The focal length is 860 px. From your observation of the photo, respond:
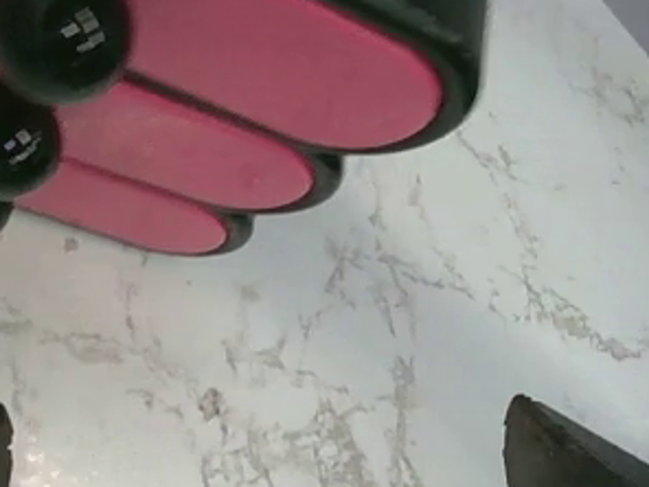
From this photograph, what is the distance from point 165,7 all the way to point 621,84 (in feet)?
1.335

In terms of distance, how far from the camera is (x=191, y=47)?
20.0 cm

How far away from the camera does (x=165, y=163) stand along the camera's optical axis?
0.259 meters

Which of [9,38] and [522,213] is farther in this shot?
[522,213]

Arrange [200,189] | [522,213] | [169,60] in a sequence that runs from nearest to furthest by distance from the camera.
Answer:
[169,60] < [200,189] < [522,213]

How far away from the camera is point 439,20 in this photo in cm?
19.1

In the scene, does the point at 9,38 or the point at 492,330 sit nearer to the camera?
the point at 9,38

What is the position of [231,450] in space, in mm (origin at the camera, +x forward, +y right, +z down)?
(337, -37, 83)

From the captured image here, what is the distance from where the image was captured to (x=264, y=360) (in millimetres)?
355

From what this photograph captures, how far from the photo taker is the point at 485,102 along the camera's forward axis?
46.5 cm

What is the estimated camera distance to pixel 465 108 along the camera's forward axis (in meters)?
0.213

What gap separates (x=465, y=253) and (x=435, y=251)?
1.9 centimetres

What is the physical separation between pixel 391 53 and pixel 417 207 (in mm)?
232

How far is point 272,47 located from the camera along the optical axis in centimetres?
19.6

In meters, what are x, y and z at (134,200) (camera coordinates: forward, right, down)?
(0.288, -0.064, -0.014)

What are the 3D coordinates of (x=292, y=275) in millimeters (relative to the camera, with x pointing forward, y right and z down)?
(373, -14, 14)

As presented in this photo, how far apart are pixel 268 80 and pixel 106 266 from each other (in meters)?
0.148

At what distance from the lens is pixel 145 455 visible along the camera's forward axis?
1.042 feet

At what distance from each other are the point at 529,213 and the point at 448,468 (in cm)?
14.6

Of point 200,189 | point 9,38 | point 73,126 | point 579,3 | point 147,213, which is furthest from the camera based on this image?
point 579,3

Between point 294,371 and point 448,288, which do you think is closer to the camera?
point 294,371

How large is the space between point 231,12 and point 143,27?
0.023m

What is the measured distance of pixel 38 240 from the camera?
12.49 inches
